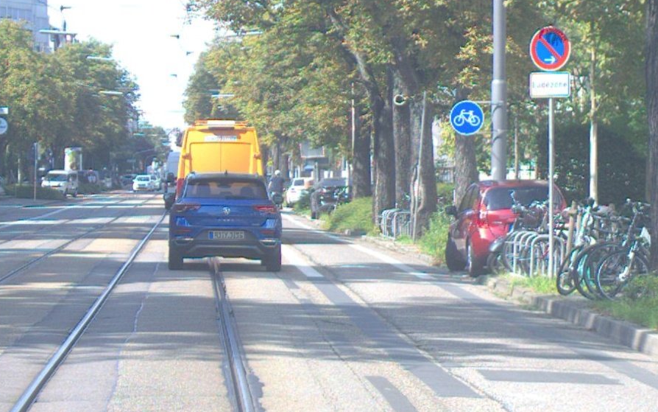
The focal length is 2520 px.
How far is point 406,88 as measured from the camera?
231 feet

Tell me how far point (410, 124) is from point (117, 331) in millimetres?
44927

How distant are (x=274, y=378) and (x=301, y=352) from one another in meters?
2.61

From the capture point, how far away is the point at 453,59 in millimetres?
52044

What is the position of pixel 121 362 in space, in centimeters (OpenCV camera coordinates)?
(-169, 127, 2056)

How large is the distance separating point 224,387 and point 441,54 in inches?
1539

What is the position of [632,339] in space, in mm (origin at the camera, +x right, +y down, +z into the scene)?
(3100, 1352, 25945)

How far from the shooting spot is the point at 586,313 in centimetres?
2943

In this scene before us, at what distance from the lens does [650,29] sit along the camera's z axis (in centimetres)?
3296

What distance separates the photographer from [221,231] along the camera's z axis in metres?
38.6

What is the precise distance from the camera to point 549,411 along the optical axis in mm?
17025

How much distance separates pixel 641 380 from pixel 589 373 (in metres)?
0.63

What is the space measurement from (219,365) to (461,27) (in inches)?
1083

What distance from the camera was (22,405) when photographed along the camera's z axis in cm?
1681

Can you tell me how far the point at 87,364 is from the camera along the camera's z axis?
20363 mm

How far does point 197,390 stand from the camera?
17.9 m

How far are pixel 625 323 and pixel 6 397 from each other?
10.9 meters

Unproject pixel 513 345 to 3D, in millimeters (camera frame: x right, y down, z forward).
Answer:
(1734, 1301, 23882)
